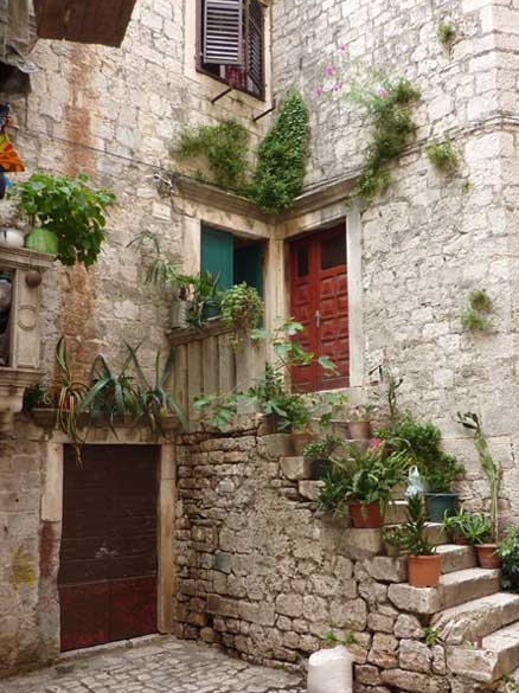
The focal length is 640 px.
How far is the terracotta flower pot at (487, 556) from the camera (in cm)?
527.7
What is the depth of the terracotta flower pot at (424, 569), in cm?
437.1
